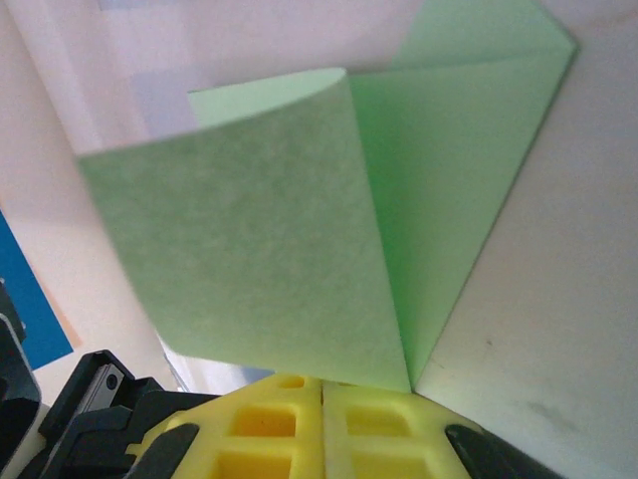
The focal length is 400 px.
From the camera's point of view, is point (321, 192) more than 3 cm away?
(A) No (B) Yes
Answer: (B)
